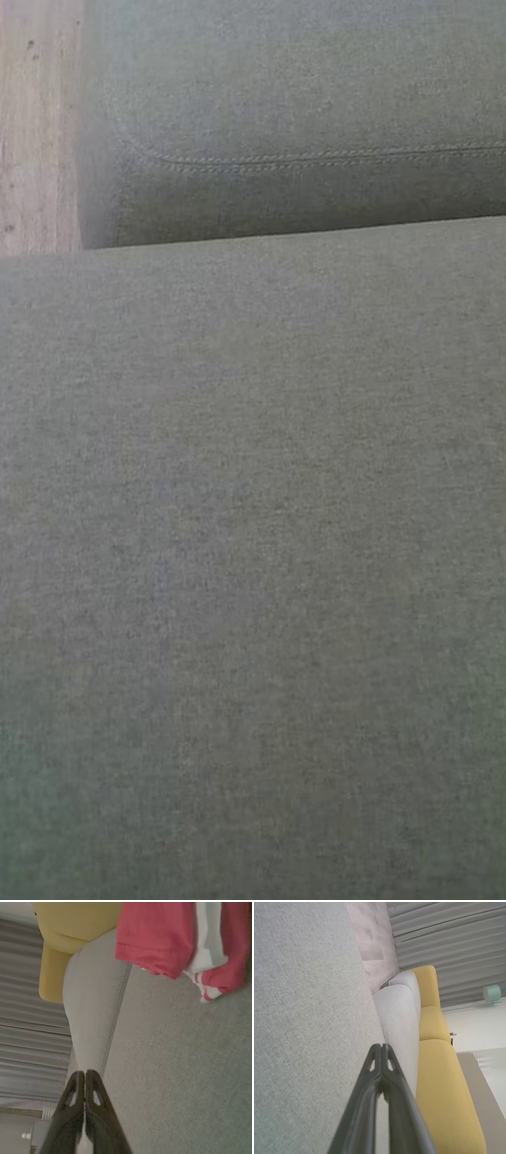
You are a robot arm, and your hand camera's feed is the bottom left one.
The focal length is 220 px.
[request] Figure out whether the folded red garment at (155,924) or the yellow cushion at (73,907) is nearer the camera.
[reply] Pretty sure it's the folded red garment.
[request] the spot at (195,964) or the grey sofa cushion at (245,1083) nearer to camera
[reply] It's the grey sofa cushion at (245,1083).
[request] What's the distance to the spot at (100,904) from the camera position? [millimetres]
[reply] Maybe 677 mm.
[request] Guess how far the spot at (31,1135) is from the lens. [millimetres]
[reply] That's 2669 mm.
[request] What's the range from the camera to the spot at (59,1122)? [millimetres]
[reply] Estimated at 68 mm.
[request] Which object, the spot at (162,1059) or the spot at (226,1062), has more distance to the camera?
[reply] The spot at (162,1059), by depth.
